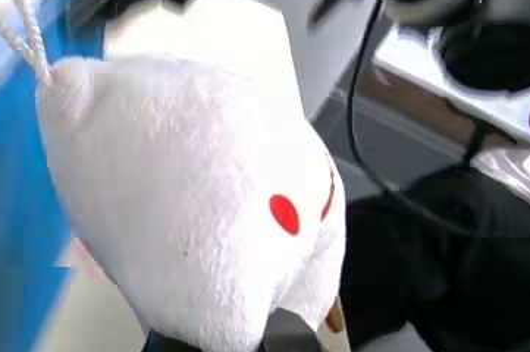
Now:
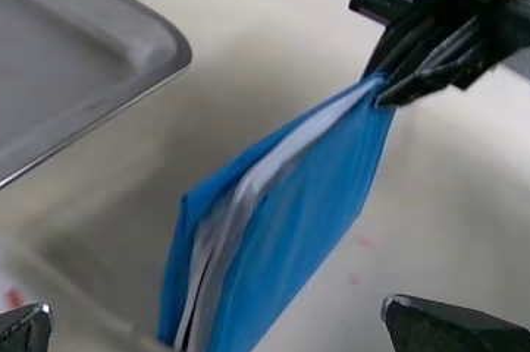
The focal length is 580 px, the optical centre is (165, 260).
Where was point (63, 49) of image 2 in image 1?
out of view
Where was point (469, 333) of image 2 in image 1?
on the gripper
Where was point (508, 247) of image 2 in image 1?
hidden
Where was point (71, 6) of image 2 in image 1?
out of view
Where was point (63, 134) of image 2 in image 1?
out of view
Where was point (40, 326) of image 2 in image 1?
on the gripper
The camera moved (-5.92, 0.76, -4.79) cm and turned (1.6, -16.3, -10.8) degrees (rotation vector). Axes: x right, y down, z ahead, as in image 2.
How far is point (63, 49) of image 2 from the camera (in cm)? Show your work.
In image 1: out of view, so can't triangulate
Depth by eye ≈ 34.4 cm
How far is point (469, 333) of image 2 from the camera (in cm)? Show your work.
In image 1: it moves with the camera, so can't triangulate
Depth by eye ≈ 7.8 cm
